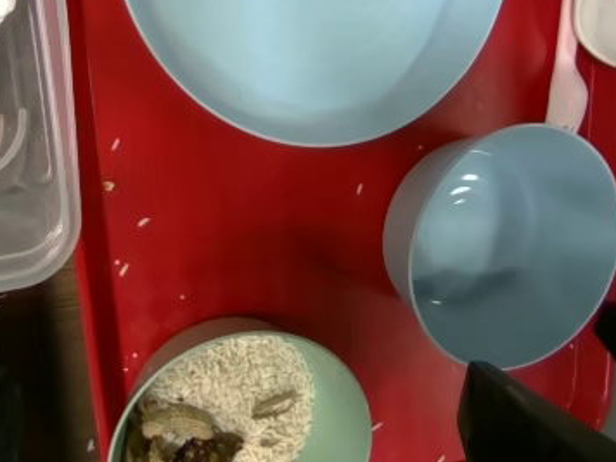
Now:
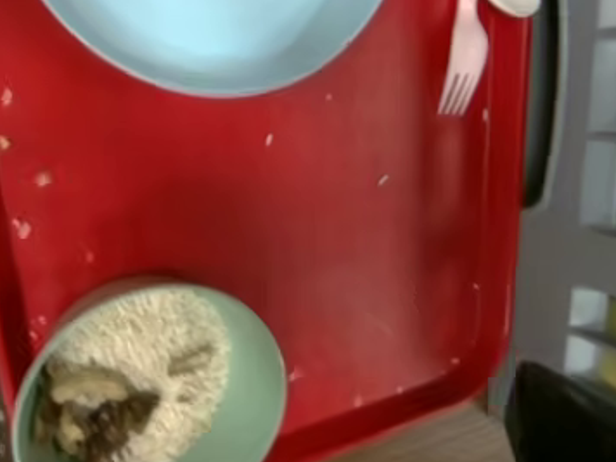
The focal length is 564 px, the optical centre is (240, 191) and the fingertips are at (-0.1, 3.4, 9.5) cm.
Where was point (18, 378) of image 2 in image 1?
[114, 412]
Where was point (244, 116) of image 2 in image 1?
[336, 166]
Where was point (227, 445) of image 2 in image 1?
out of view
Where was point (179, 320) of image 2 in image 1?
[265, 364]
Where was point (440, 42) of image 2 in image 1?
[537, 94]
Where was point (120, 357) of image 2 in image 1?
[207, 397]
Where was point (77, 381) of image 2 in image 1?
[165, 418]
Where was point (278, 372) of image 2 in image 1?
[363, 422]
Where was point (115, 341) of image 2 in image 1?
[203, 381]
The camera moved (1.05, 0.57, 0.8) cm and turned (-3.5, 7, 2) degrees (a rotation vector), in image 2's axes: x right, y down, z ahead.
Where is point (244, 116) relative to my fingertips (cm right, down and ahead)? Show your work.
Same point in image 1: (336, 166)
Lens distortion: small
Corrected for the turn = (336, 166) rotated by (3.5, -7, -2) degrees = (265, 130)
Shift in x = 265 - 244 = 21 px
Pixels from centre = 265 - 240 = 25 px
Depth = (focal length × move right - pixels from centre × move ahead) / shift = (564 × 1.05 - 25 × 0.8) / 21 = (592.2 - 20) / 21 = 572.2 / 21 = 27.2 cm
Right of the camera = (x - centre x) × depth / focal length = (244 - 240) × 27.2 / 564 = 0.2 cm
Down from the camera = (y - centre y) × depth / focal length = (116 - 191) × 27.2 / 564 = -3.6 cm
From the fingertips = (right, down, depth) - fingertips = (0.2, -3.6, 27.2) - (-0.1, 3.4, 9.5) = (0.3, -7.0, 17.7) cm
Is that point where the fingertips would close? no
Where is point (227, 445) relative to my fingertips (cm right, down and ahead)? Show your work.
Same point in image 1: out of view, so can't triangulate
Estimated depth ≈ 28.1 cm
Right of the camera = (x - centre x) × depth / focal length = (227 - 240) × 28.1 / 564 = -0.6 cm
Down from the camera = (y - centre y) × depth / focal length = (445 - 191) × 28.1 / 564 = 12.7 cm
From the fingertips = (right, down, depth) - fingertips = (-0.6, 12.7, 28.1) - (-0.1, 3.4, 9.5) = (-0.5, 9.3, 18.6) cm
Is that point where the fingertips would close? no
